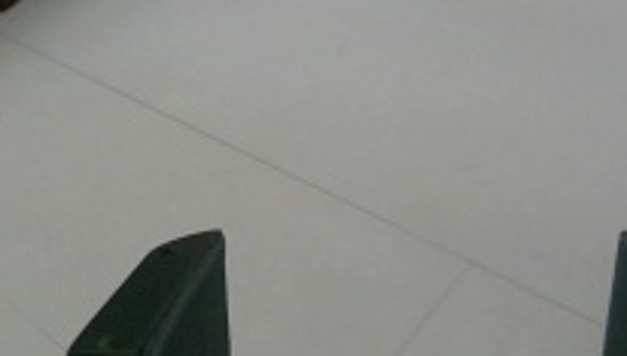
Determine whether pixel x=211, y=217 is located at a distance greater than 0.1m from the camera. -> yep
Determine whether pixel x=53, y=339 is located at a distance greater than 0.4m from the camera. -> nope
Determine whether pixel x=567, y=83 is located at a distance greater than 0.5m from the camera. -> nope
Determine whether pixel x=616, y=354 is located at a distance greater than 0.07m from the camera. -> yep
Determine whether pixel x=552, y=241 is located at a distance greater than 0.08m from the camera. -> yep
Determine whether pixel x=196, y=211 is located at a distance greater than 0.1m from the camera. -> yep
